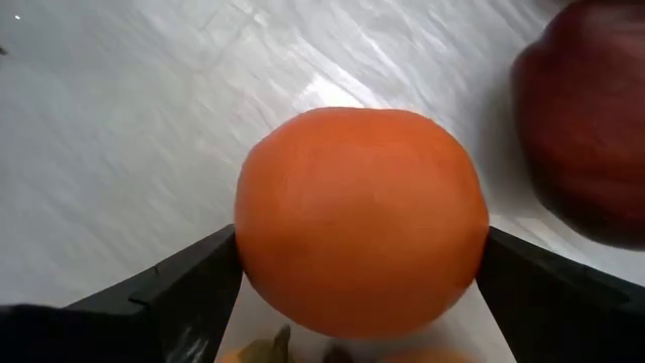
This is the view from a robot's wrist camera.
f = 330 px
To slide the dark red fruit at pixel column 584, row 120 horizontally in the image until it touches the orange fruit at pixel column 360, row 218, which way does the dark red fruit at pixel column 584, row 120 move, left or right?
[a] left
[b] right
[a]
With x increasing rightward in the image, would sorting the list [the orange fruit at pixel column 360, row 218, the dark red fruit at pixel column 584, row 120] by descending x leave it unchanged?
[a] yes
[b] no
[b]
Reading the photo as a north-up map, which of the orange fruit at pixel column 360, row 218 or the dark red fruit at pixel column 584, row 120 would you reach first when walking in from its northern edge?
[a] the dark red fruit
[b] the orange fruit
[a]
